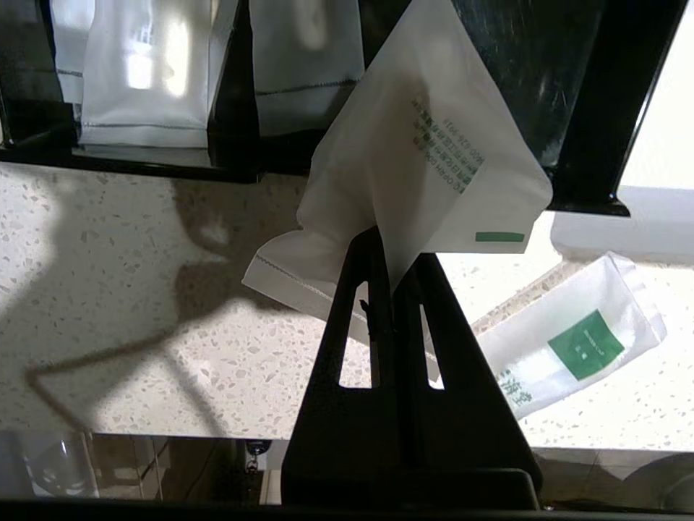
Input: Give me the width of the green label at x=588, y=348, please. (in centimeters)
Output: 3
